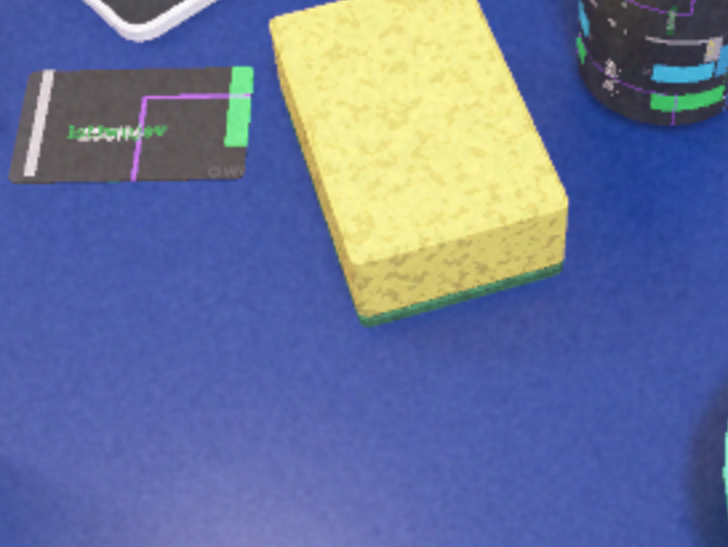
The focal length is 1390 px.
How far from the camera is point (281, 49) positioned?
1.608 feet

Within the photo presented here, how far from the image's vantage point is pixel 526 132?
46.1 centimetres

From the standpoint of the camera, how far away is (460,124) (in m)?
0.464

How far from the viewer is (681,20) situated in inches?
18.06

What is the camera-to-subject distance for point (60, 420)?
0.458 metres

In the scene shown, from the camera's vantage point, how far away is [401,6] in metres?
0.497

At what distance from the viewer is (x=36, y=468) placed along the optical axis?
0.449m

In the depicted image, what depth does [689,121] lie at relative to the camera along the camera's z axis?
19.71 inches
